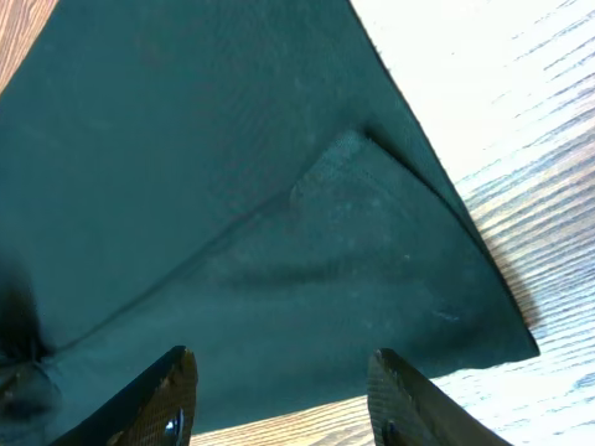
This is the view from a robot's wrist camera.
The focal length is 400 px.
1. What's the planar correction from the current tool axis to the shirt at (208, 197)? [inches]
Left: 1.8 inches and down: 0.9 inches
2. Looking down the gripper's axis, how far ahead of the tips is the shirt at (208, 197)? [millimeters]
168 millimeters
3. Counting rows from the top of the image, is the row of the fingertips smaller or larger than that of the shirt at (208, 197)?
Larger
